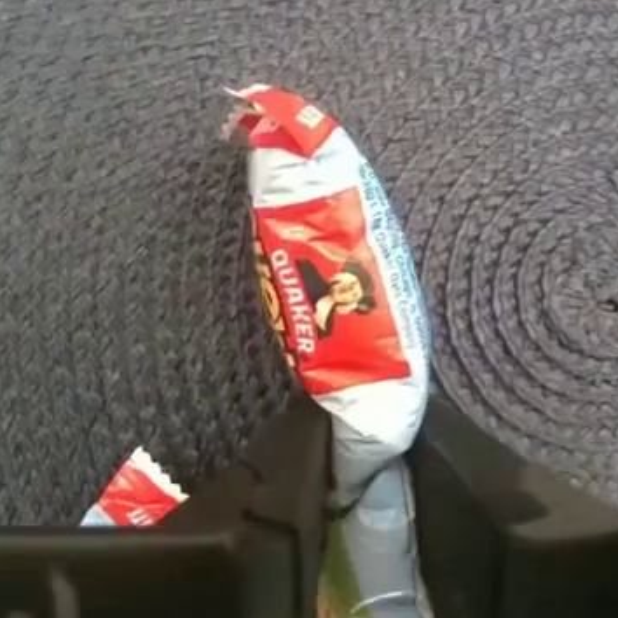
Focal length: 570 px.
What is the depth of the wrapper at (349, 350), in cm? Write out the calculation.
Physical size: about 2.2 cm
Opposite edges: (288, 363), (429, 335)
Size in the image = sqrt((429 - 288)^2 + (363 - 335)^2) = 144 px
Depth = focal length * physical size / size in the image = 570 * 2.2 / 144 = 8.7 cm
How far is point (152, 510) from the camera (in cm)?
9.6
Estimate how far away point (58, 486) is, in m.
0.108
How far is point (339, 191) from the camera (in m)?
0.086
